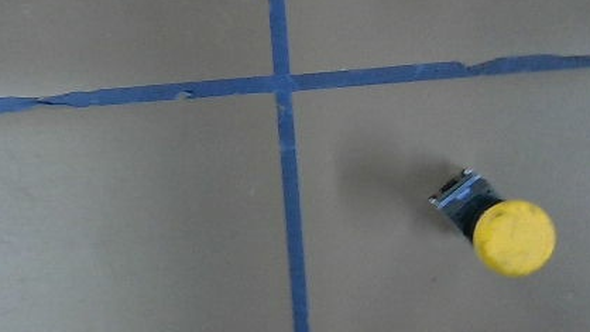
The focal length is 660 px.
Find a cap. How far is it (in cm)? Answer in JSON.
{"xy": [514, 238], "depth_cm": 32.0}
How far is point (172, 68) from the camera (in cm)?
39.4
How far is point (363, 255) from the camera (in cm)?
40.2
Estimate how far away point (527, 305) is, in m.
0.402
